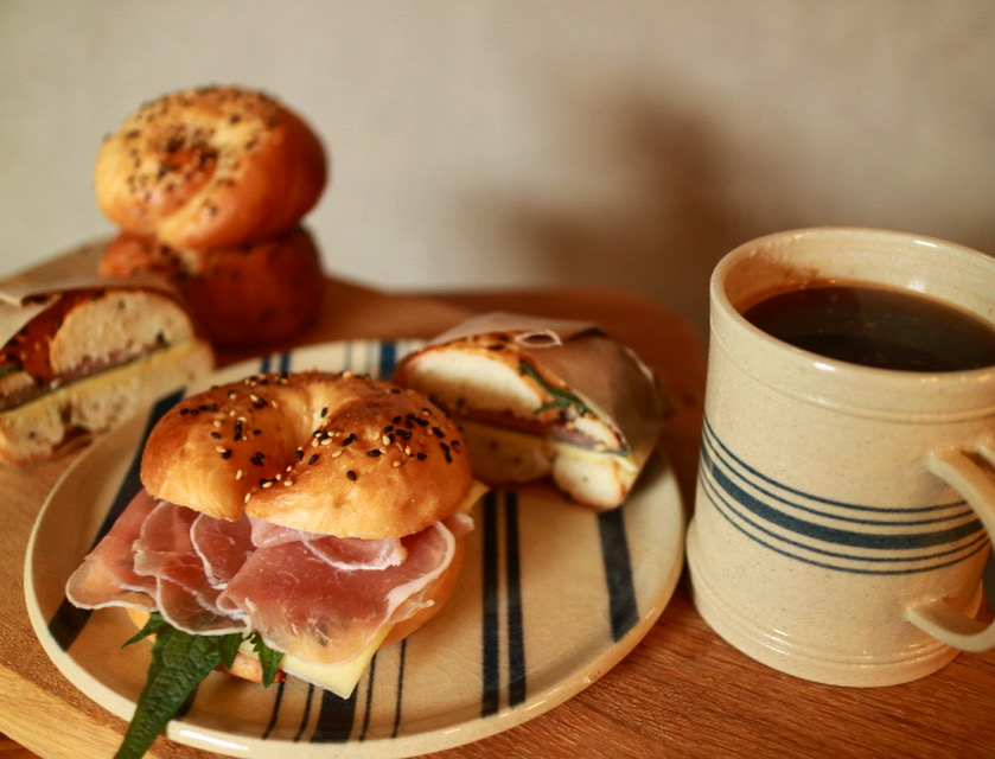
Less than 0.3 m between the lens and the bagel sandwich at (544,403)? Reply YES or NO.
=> NO
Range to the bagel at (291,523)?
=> 0.356 m
